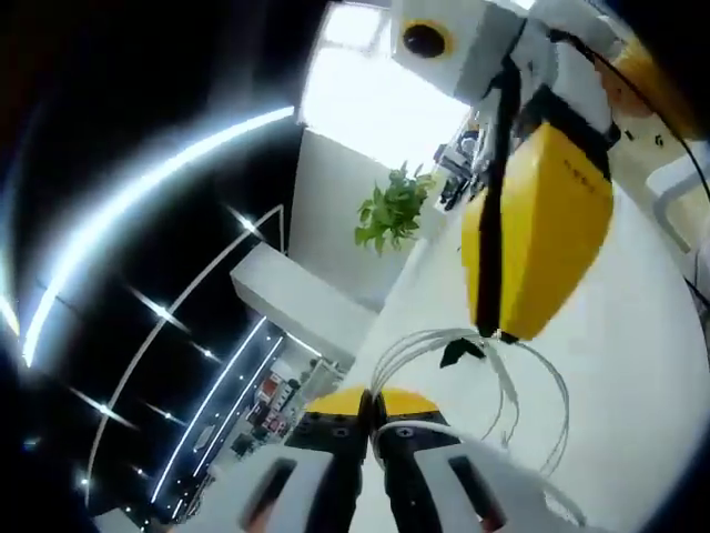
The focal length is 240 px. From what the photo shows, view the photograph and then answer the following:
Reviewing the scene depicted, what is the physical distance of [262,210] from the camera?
2.910 m

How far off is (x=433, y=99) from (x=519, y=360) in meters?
2.265

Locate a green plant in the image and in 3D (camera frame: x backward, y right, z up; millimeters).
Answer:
(394,212), at (-878, 107, 262)

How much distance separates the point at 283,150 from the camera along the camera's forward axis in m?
2.515

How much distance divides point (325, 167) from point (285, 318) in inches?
75.44

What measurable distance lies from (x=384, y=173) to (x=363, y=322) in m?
1.764

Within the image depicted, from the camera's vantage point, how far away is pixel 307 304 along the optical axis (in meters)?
2.830

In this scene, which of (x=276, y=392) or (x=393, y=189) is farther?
(x=276, y=392)

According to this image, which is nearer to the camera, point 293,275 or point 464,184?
point 464,184

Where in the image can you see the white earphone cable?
[488,372]

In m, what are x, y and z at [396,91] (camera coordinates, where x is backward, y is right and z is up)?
(-1.662, 0.280, 1.771)

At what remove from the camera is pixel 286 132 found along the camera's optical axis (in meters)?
2.339

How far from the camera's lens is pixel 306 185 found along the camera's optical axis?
9.379 ft

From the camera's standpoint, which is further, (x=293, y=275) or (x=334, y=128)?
(x=293, y=275)

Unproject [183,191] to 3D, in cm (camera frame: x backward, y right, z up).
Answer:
(-164.6, -178.8, 86.8)

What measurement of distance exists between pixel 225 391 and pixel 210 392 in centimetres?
38.8

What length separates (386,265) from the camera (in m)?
3.152

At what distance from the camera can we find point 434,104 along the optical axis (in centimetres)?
162.4

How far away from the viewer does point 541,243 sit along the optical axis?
0.046 m
